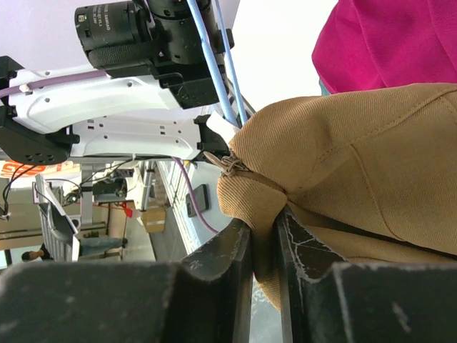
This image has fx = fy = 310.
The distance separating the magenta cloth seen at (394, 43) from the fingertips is 196 mm.
